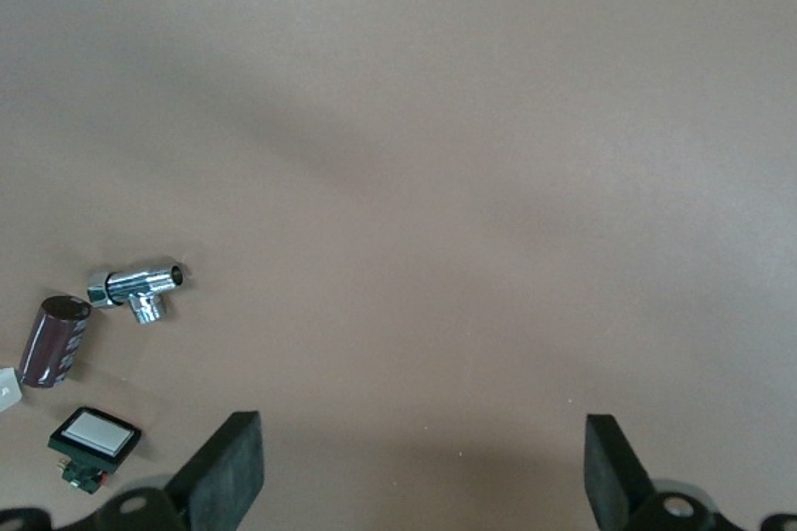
> Which horizontal direction must the chrome fitting itself travel to be centred in the picture?
right
> Holding the camera still, in which sideways direction must the brown cylinder be moved to be centred in the image?
right
